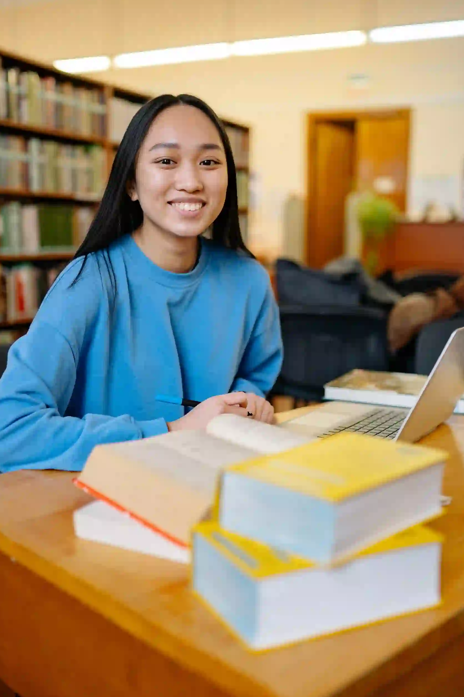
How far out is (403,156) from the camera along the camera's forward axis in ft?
29.1

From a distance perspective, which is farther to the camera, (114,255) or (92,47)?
(92,47)

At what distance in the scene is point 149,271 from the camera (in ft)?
4.27

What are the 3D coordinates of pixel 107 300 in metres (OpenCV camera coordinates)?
(-0.20, -0.08, 1.21)

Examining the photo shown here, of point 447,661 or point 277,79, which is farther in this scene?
point 277,79

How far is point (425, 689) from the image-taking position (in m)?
0.65

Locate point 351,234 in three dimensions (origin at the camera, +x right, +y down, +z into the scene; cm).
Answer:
(149, -142, 924)

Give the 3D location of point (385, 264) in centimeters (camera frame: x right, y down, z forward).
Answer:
(146, -80, 706)

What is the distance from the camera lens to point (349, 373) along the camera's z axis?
1.73 metres

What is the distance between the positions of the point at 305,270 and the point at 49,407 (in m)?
2.85

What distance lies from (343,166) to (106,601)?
975cm

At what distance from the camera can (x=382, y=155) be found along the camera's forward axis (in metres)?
9.13

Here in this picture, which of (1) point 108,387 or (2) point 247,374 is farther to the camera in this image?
(2) point 247,374

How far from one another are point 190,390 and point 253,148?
27.9ft

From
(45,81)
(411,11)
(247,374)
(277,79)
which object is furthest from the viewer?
(277,79)

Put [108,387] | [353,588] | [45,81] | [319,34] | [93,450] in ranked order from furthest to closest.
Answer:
[319,34], [45,81], [108,387], [93,450], [353,588]

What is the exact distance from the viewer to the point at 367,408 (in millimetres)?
1437

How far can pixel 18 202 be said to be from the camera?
4.07 m

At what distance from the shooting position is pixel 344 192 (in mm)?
10020

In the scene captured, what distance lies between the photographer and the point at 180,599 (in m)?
0.66

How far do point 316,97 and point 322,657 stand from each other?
8909 millimetres

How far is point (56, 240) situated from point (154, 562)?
3728 millimetres

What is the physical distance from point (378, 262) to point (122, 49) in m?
3.68
